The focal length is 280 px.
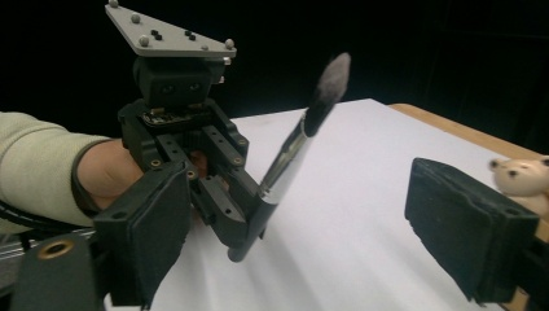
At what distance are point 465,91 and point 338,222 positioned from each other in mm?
1401

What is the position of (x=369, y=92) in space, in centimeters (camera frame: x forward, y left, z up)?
(120.1, -40.8, 26.7)

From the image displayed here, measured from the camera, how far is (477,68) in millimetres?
1268

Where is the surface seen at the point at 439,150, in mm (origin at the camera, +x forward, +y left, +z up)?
(416, -246, 6)

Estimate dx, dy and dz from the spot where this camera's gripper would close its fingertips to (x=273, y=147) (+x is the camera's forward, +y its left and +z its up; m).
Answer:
(0.317, 0.009, 0.019)

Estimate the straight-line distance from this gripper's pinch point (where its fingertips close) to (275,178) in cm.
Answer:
1.0

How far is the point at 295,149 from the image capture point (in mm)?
104

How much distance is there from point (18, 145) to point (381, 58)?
119.1 cm

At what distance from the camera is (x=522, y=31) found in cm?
110.5

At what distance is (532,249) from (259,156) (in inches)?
13.84

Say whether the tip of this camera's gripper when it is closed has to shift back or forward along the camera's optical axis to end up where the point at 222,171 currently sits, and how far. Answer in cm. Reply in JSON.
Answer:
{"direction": "forward", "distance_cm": 7.9}

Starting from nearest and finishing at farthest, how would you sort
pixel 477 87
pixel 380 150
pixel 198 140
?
1. pixel 198 140
2. pixel 380 150
3. pixel 477 87

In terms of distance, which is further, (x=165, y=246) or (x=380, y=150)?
(x=380, y=150)

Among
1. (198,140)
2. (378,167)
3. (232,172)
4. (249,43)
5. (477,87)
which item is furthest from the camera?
(477,87)

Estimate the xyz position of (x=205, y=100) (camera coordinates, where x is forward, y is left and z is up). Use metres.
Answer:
(0.230, 0.056, 0.045)

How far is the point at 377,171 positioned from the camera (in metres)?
0.366

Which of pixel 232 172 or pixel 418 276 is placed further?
pixel 418 276

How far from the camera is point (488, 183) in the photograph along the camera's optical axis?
342 mm

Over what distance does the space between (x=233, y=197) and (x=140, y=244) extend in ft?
0.370

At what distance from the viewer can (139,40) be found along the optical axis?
167 mm

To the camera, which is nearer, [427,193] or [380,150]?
[427,193]

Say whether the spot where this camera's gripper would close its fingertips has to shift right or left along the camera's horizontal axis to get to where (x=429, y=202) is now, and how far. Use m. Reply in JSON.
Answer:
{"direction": "right", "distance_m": 0.038}

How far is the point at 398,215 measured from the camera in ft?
0.953

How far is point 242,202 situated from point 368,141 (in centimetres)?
32.5

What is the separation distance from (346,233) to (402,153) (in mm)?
198

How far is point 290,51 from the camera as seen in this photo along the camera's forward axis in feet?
2.986

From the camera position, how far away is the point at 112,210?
6.3 cm
